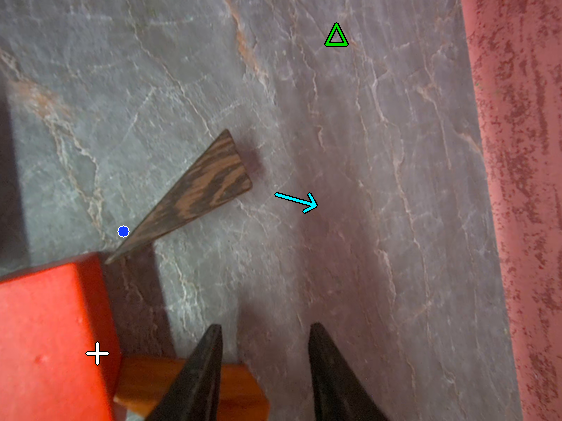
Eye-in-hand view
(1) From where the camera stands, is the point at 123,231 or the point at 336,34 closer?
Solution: The point at 123,231
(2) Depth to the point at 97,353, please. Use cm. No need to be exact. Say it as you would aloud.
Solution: Seven centimetres
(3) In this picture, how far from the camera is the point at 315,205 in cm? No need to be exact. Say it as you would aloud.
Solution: Fifteen centimetres
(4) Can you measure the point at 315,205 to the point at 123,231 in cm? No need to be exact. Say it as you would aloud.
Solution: Eleven centimetres
